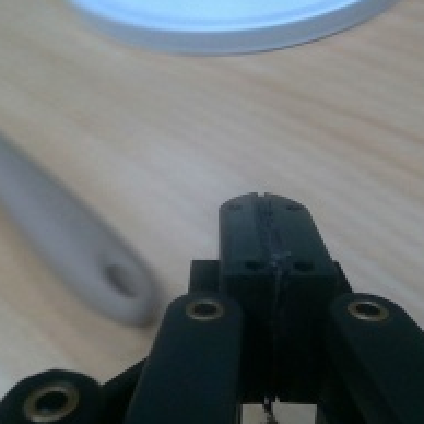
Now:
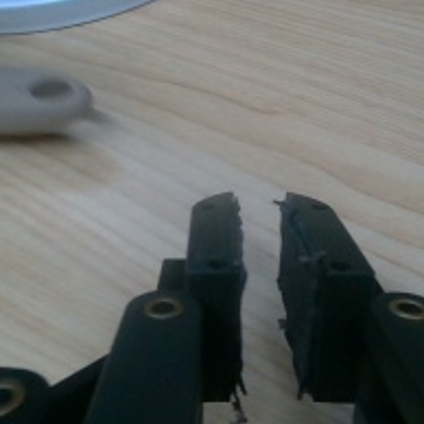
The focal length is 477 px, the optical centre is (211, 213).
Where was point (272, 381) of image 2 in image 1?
out of view
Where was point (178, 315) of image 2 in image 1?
on the gripper
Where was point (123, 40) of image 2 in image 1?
[308, 70]
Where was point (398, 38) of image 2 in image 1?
out of view
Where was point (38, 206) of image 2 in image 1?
hidden
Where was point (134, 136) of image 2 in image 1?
[325, 167]
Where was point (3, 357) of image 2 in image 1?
hidden
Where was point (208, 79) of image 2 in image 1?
[397, 118]
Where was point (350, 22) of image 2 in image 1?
out of view
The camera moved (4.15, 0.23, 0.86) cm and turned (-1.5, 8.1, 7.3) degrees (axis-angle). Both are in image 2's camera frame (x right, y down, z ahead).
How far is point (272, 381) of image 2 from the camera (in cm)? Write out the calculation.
Match in image 1: out of view, so can't triangulate
Depth by eye ≈ 12.0 cm
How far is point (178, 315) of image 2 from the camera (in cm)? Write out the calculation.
Match in image 1: it moves with the camera, so can't triangulate
Depth by eye ≈ 7.1 cm
